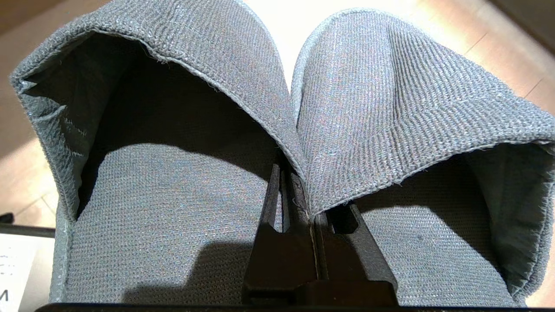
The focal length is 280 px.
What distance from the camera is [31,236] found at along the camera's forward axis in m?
0.355

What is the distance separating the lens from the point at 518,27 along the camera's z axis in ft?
2.660

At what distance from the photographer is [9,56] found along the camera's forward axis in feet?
2.144

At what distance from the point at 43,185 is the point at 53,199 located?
3.9cm

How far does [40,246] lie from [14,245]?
3.0cm

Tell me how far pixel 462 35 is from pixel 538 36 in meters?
0.234

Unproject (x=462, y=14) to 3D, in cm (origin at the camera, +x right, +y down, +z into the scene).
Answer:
(52.9, -41.0, 80.5)

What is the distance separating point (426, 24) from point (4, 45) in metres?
1.076

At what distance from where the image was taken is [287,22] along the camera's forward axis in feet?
2.444

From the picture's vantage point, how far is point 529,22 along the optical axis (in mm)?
817

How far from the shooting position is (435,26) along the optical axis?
2.578 ft

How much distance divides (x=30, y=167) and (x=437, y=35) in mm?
1069

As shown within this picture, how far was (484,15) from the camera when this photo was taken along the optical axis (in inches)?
31.94

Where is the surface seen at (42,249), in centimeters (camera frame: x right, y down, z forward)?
(-30.3, 11.9, 35.0)

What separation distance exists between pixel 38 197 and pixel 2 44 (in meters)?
0.388

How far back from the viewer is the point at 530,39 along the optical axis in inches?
31.72

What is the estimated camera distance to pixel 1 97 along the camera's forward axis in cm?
63.2

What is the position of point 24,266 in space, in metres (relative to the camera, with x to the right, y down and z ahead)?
(-0.319, 0.138, 0.344)
